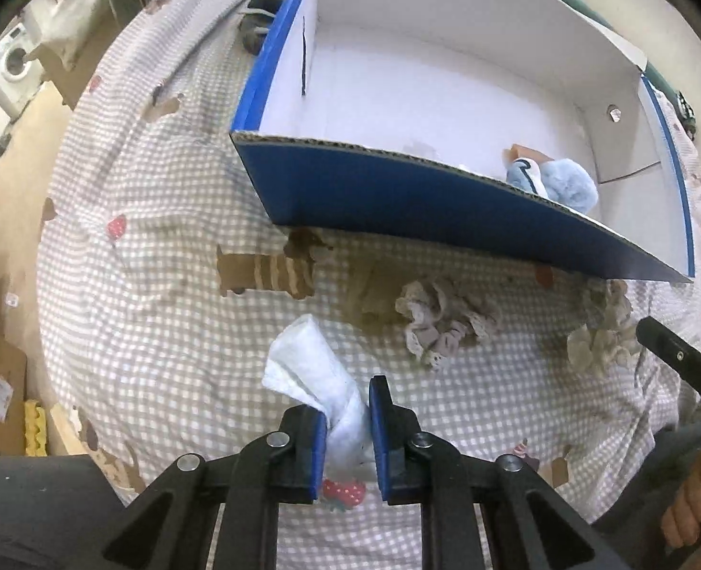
Along the camera's viewing axis, the lacy grey scrunchie seen at 440,323 is 17.0 cm out.
Measured from the camera, the white soft cloth seen at 307,358 is 9.4 cm away.
Checking the spot at pixel 183,236 against the blue-and-white cardboard box seen at 401,196, the farther from the camera turns out to be the spot at pixel 183,236.
The lacy grey scrunchie seen at 440,323 and the white soft cloth seen at 307,358 sit about 10.2 cm from each other.
